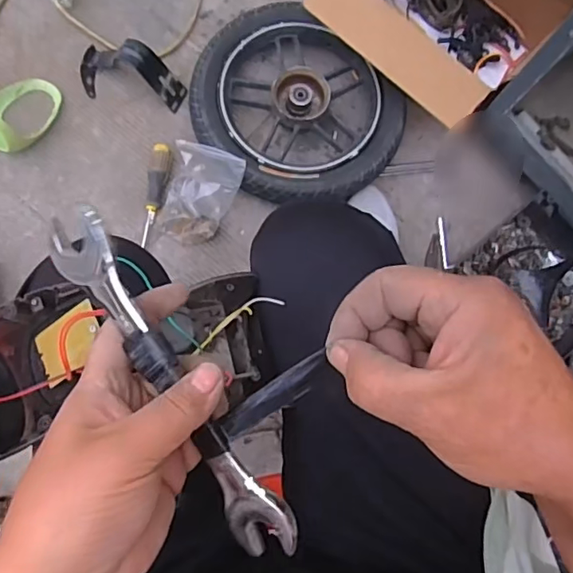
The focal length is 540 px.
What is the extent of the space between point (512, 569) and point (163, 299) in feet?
0.861

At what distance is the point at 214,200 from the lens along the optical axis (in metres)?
0.913

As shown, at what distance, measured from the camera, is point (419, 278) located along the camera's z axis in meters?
0.236

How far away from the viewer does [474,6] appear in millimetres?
997

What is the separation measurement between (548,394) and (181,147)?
791mm

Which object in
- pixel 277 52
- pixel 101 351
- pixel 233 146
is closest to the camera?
pixel 101 351

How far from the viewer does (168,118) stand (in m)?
0.950

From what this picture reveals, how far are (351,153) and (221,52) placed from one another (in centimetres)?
27.9

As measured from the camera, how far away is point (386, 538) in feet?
1.317

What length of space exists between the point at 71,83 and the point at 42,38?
0.111 metres

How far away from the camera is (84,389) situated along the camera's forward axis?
0.836ft

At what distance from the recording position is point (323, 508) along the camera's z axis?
416 mm

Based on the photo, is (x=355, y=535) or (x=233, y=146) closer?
(x=355, y=535)

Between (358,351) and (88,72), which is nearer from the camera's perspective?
(358,351)

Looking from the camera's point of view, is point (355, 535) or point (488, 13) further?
point (488, 13)

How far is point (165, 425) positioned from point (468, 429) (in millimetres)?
126

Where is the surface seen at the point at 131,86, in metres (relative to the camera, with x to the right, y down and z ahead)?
(-0.275, -0.356, 0.961)

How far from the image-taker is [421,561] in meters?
0.389

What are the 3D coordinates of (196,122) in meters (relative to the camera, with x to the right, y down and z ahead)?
(-0.149, -0.271, 0.892)

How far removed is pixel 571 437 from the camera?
0.681 ft

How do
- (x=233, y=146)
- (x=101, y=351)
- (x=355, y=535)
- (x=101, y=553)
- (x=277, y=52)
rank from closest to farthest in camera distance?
(x=101, y=553) → (x=101, y=351) → (x=355, y=535) → (x=233, y=146) → (x=277, y=52)

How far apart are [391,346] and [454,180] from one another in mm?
784

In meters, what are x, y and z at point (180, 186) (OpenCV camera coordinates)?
(-0.176, -0.165, 0.896)
